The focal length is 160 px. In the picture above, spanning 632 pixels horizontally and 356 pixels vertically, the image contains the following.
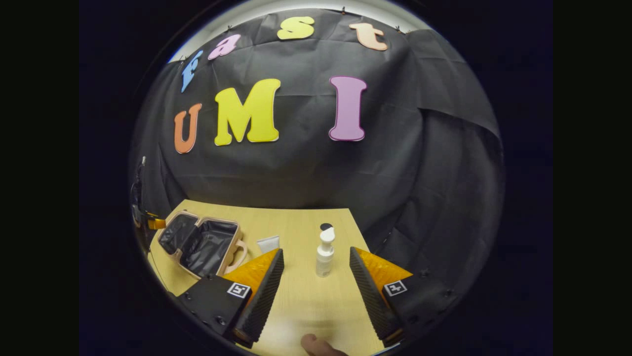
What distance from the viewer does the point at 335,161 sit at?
0.732 metres

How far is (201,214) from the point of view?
0.725 meters

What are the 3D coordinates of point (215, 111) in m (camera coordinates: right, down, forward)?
(-0.471, -0.446, 0.580)

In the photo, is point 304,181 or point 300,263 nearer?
point 300,263

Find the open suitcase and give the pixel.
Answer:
[200,243]

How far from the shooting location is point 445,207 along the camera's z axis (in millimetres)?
630

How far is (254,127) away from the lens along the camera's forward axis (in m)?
0.635

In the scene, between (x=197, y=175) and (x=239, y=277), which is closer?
(x=239, y=277)

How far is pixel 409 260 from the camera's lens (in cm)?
86.1

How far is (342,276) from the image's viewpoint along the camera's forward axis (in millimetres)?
459

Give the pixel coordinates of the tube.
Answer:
(268, 243)

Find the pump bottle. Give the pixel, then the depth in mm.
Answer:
(325, 253), 391 mm

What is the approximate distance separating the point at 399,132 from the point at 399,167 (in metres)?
0.208

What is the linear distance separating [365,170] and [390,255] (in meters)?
0.779

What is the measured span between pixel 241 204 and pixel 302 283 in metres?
0.586

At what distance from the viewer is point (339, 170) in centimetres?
75.5

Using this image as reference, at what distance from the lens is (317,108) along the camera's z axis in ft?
1.977

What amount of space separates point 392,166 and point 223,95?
931 millimetres

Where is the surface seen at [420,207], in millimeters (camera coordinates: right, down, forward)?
(625, 99, 797)

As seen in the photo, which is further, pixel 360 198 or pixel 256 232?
pixel 360 198
